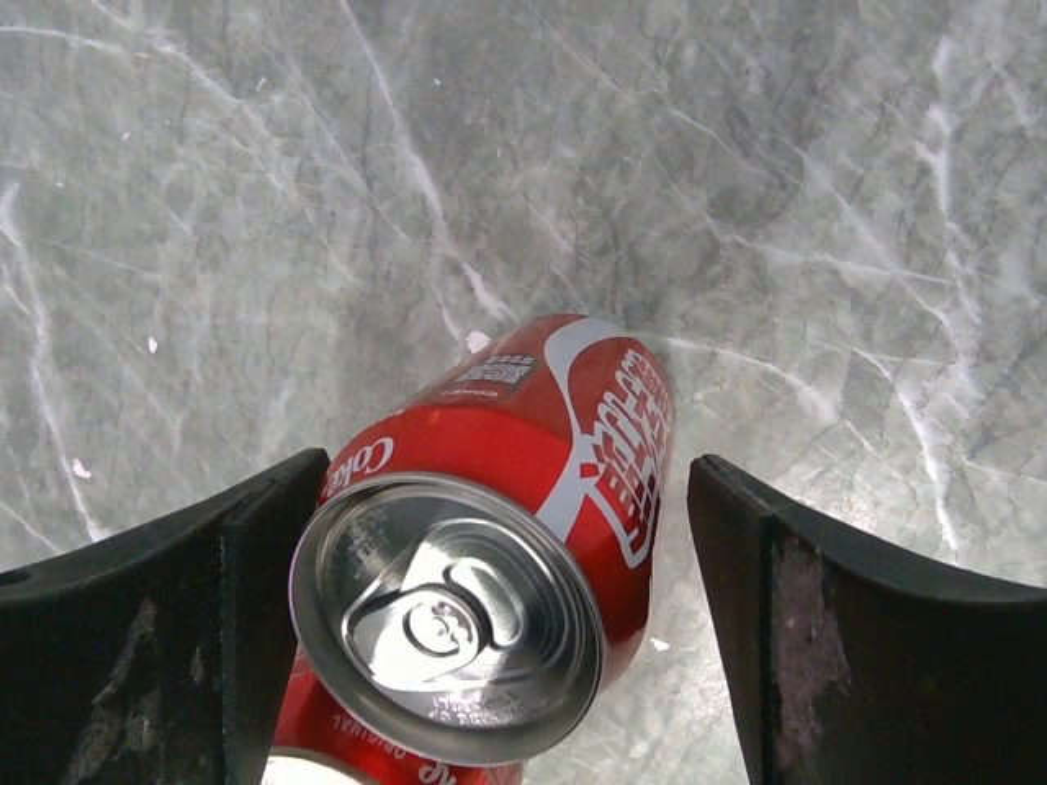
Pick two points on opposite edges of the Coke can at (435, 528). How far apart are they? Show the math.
Actual span ≈ 5.6 cm
Edge pixels: (315, 512), (649, 557)
Span in the image = √((649 − 315)² + (557 − 512)²) = 337 px
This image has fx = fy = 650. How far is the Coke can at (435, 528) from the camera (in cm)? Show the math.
Distance from the camera = focal length × actual span / span in the image = 650 × 5.6 / 337 = 10.8 cm
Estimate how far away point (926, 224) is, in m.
0.169
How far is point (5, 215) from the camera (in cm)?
24.5
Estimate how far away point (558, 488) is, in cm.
10.0
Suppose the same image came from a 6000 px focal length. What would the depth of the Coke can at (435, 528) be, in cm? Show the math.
Distance from the camera = focal length × actual span / span in the image = 6000 × 5.6 / 337 = 99.7 cm
